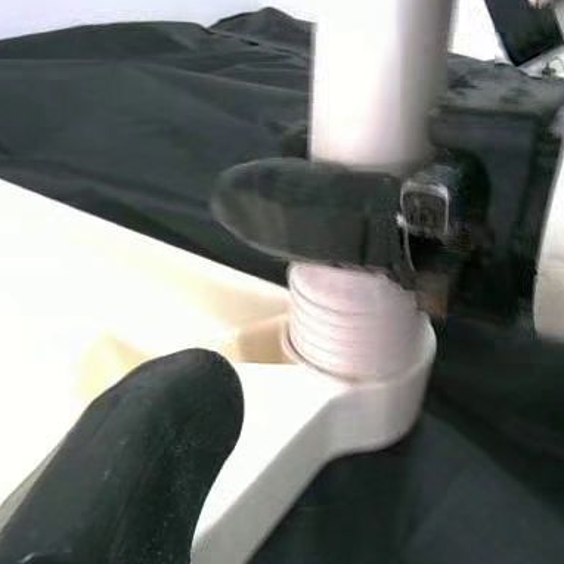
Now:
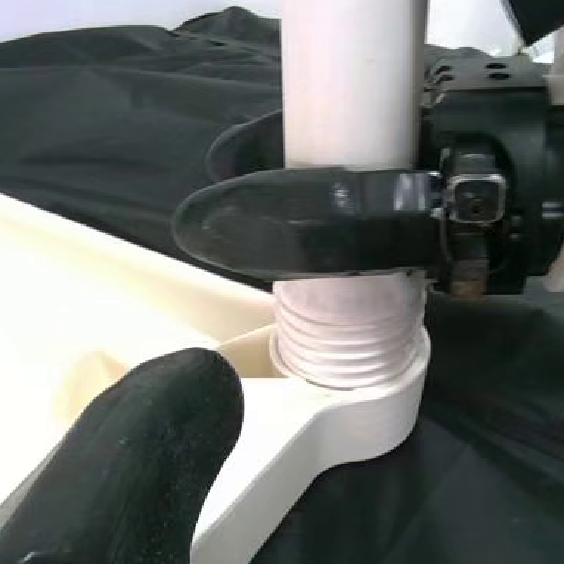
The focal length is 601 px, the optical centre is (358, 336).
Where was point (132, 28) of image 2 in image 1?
[168, 24]
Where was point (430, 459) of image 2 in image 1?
[439, 456]
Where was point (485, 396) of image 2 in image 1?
[495, 398]
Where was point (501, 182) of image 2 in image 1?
moved
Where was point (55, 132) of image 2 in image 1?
[91, 123]
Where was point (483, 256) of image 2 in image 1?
moved
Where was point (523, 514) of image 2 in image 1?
[527, 513]
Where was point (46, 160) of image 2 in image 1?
[81, 149]
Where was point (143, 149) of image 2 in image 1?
[175, 144]
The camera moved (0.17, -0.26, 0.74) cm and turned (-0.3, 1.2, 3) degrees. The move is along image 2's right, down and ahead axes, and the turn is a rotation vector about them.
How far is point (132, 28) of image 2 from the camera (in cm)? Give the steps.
Match in image 1: (168, 24)
Lens distortion: small
Without the rotation = (168, 24) rotated by (0.3, -1.2, -3) degrees = (137, 29)
Shift in x = 137 − 132 = 5 px, too small to triangulate
Depth by eye ≈ 53.6 cm
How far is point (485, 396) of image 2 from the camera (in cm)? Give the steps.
Match in image 1: (495, 398)
Lens distortion: small
Without the rotation = (495, 398) rotated by (0.3, -1.2, -3) degrees = (485, 388)
Shift in y = 388 − 396 = -8 px, too small to triangulate
Depth by eye ≈ 22.0 cm
